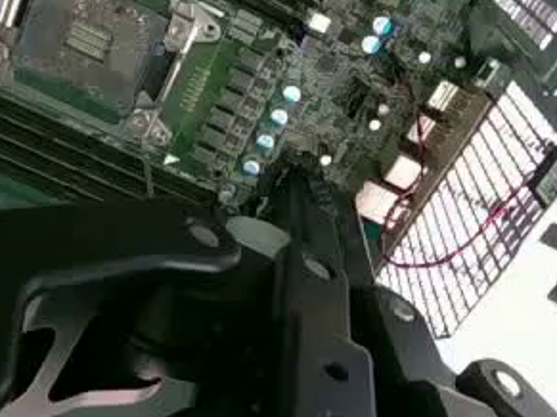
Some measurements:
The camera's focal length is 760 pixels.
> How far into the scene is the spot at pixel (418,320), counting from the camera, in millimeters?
129 millimeters.
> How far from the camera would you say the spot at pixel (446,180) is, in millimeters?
329 millimeters.
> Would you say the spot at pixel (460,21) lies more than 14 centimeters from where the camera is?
Yes.
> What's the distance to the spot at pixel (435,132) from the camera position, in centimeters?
34.7 centimeters.
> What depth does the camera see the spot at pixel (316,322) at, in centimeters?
10.5 centimeters.
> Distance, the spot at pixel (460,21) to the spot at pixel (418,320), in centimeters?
24.2 centimeters.
